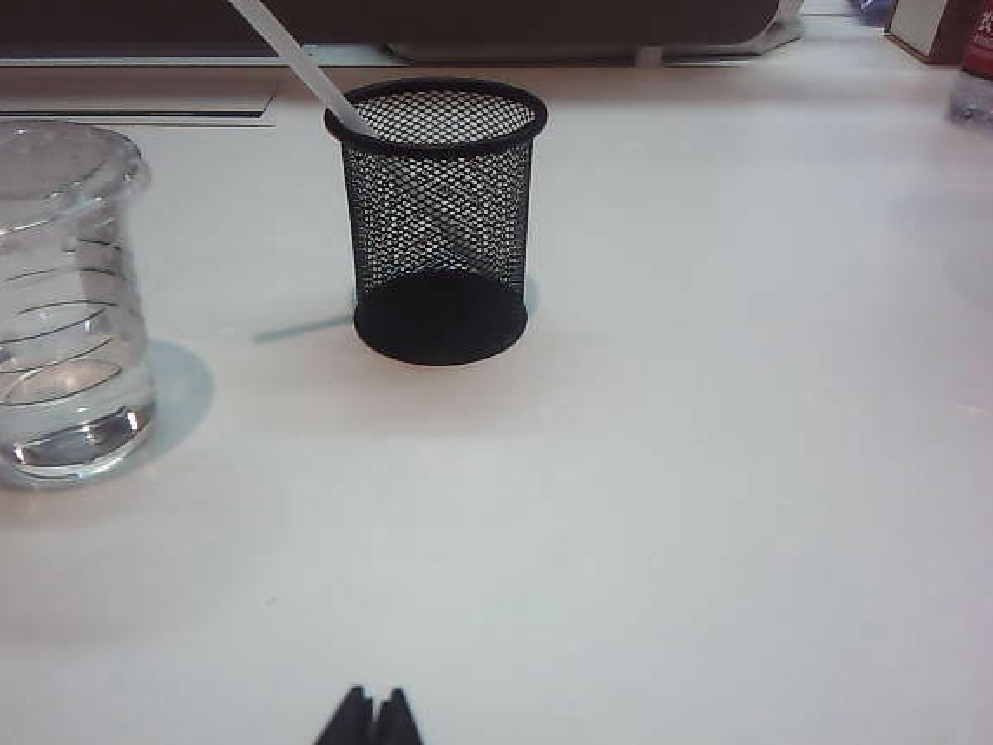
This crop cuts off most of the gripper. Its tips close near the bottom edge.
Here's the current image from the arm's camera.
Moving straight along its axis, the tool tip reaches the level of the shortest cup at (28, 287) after 16.3 cm.
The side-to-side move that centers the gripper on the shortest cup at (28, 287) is 12.4 cm left.
